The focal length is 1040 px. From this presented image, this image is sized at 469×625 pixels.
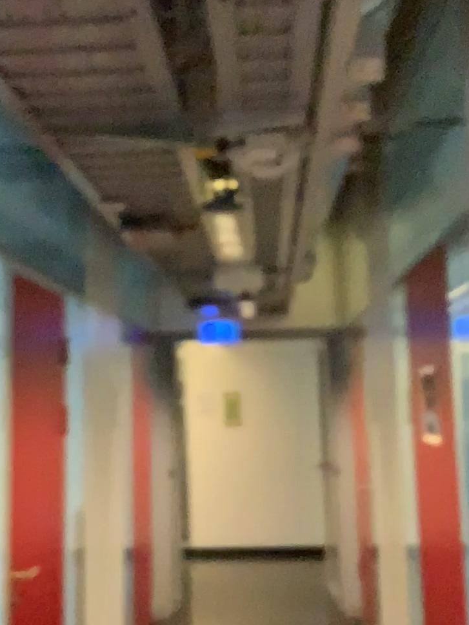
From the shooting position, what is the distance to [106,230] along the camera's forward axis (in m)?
4.09

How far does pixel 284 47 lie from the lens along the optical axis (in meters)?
2.06

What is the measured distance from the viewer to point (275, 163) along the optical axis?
303 cm

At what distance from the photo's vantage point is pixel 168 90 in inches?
93.1

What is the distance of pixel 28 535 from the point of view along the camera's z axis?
3.81 m

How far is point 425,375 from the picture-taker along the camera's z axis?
13.2 ft

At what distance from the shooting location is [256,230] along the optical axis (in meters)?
4.08

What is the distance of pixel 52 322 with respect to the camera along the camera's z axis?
4.32 meters

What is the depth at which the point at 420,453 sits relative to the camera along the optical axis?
4.05m
